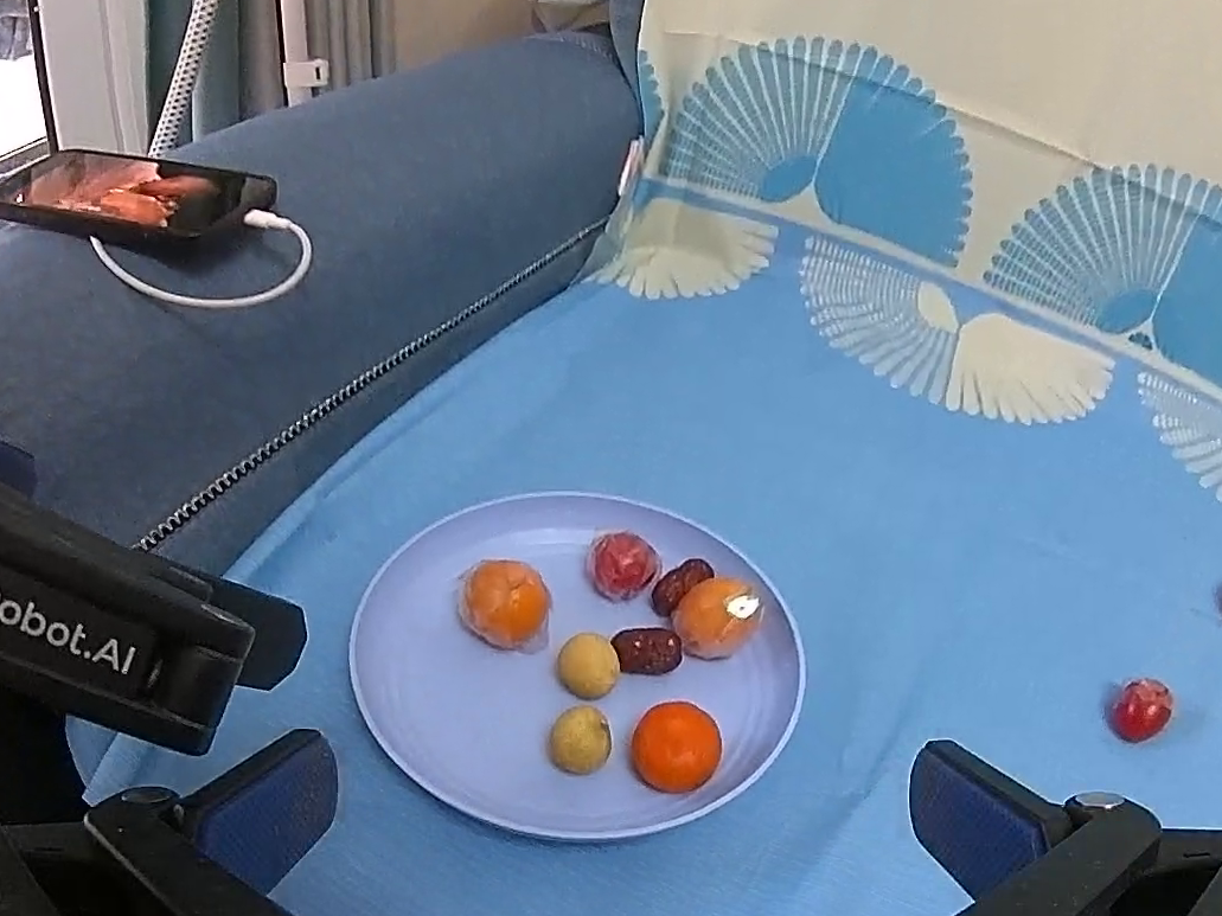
In an unaltered print of this photo, which half, right or left, should you tell a friend to check for the phone?
(1) left (2) right
-> 1
After img = np.fliplr(img), which side of the red fruit at 1141,711 is the phone on, left or right?
(1) right (2) left
-> 1
If each had a box made to fit it snugly and you swapped their boxes, which would rattle around loosely, the small orange fruit at 675,743 or the lavender plate at 464,716?
(1) the small orange fruit (2) the lavender plate
-> 1
If a line-scan sensor read this frame column by column starting from the right edge, which would it capture first, the red fruit at 1141,711 or the small orange fruit at 675,743?
(1) the red fruit (2) the small orange fruit
-> 1
If the items were listed from top to bottom as they appear in the image, would the red fruit at 1141,711 come after the phone?
(1) no (2) yes
-> 2
Which of the phone or the red fruit at 1141,711 leaves more empty space between itself and the top of the image?
(1) the red fruit (2) the phone
-> 1
